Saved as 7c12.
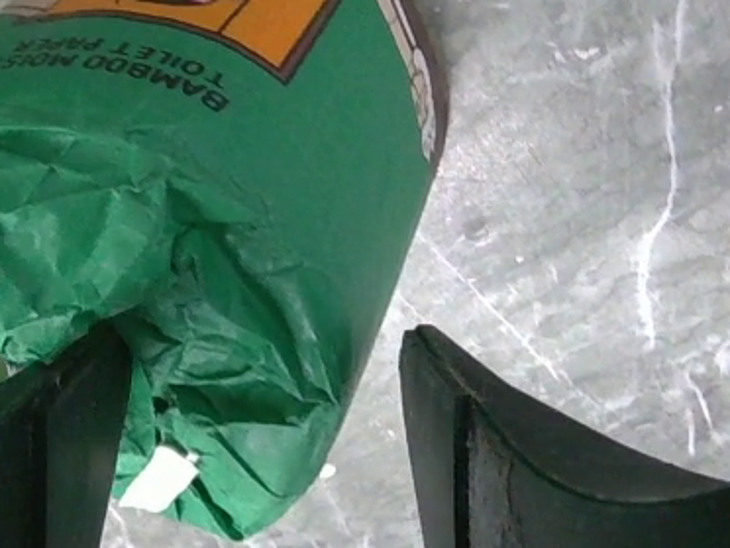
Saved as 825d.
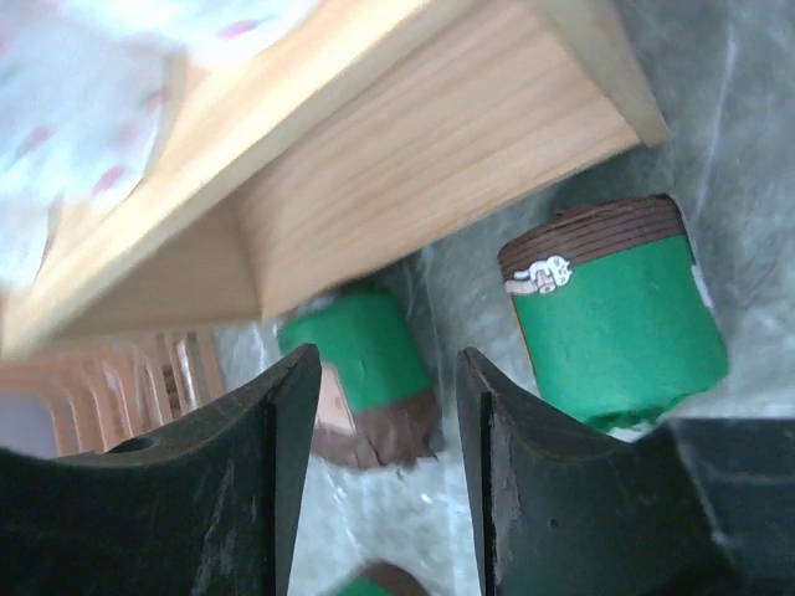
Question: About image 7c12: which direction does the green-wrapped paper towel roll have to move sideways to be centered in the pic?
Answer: right

